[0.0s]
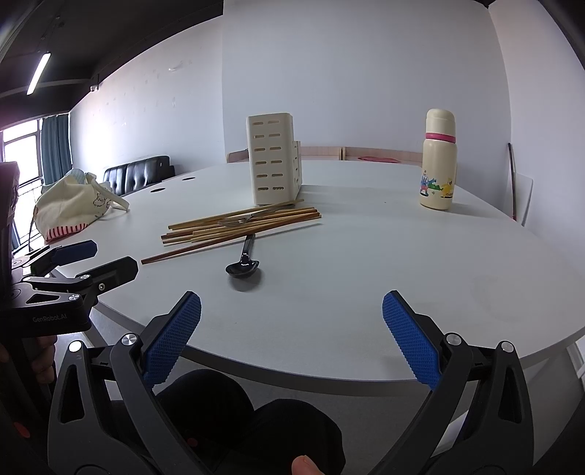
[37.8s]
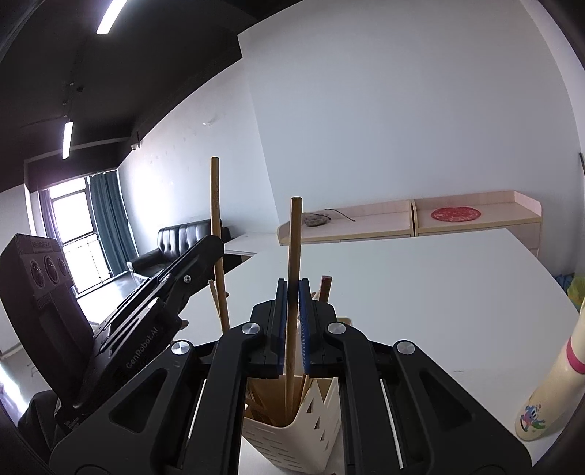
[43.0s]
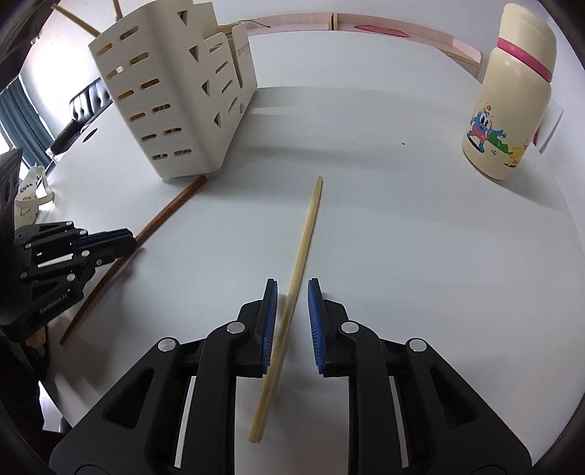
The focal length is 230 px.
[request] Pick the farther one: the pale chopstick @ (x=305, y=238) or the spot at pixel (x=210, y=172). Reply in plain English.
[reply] The spot at pixel (x=210, y=172) is further.
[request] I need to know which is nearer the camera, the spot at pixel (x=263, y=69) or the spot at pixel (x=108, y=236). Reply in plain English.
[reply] The spot at pixel (x=108, y=236).
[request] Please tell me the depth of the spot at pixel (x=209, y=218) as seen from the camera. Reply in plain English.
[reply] Its depth is about 17.6 cm.
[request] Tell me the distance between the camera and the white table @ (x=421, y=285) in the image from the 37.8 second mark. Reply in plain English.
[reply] Maybe 51.2 cm.
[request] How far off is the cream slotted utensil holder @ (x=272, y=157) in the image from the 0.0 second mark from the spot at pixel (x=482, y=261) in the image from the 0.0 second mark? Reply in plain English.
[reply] Just about 35.1 cm.
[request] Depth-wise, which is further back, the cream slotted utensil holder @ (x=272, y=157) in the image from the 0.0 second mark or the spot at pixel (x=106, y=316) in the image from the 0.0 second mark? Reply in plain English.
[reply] The cream slotted utensil holder @ (x=272, y=157) in the image from the 0.0 second mark, I'd say.
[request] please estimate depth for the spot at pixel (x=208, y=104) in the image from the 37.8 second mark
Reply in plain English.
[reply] 218.5 cm from the camera.
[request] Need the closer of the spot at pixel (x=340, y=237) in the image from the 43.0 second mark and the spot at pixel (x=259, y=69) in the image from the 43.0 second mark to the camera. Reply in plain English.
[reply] That would be the spot at pixel (x=340, y=237) in the image from the 43.0 second mark.
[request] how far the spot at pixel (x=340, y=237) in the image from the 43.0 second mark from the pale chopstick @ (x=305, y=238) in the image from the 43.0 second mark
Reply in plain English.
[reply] About 2.5 cm.
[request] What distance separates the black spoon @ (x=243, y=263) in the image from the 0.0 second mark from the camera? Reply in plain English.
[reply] I'd say 20.9 cm.
